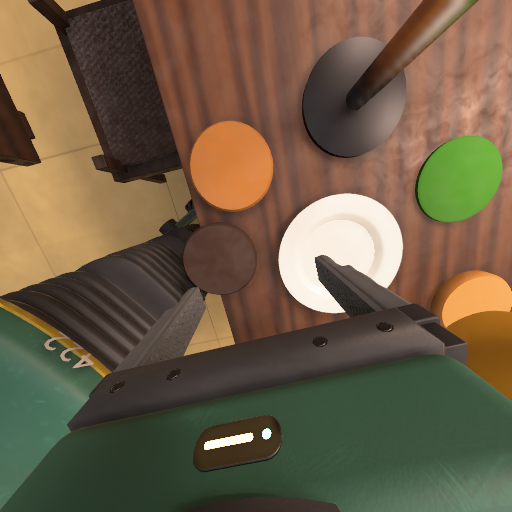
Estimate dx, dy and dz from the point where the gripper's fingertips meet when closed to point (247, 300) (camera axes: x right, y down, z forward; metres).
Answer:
(-0.022, 0.078, 0.272)

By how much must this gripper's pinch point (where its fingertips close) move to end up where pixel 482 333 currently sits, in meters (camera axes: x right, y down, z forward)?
(0.200, 0.043, -0.010)

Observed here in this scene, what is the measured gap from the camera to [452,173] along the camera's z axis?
37.5 centimetres

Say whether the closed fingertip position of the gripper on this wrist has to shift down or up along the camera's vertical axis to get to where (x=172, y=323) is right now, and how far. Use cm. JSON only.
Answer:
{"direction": "down", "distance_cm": 1.8}

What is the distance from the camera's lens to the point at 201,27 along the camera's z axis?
328 millimetres

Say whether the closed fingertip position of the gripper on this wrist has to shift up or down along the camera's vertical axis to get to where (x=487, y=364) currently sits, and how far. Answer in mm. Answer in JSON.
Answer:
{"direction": "down", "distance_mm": 60}

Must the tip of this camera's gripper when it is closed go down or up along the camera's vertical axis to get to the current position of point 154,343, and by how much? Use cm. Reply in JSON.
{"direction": "down", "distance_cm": 2.3}

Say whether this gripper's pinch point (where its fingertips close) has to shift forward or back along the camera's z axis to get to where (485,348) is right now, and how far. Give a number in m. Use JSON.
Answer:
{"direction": "back", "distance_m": 0.023}

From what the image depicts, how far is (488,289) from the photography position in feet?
1.38

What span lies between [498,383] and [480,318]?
7.3 cm

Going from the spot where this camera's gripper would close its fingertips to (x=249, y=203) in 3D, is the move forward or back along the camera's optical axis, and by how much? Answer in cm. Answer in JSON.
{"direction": "forward", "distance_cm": 19.5}

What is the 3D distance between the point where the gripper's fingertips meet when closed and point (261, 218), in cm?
24.7

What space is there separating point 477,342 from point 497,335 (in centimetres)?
1.4

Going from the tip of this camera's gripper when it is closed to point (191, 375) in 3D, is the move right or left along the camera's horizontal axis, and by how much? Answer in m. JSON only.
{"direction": "left", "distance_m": 0.023}

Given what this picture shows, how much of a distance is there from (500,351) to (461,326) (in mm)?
48

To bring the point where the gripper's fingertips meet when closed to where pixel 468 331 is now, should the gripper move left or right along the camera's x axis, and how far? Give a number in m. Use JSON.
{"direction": "right", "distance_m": 0.201}

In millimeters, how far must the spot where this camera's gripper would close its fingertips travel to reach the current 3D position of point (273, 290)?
274

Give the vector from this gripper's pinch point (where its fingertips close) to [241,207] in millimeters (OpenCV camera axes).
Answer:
(-31, -121, 197)

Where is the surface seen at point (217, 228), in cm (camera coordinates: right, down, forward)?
(-7.7, -5.5, 39.2)

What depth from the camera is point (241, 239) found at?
39.7 centimetres
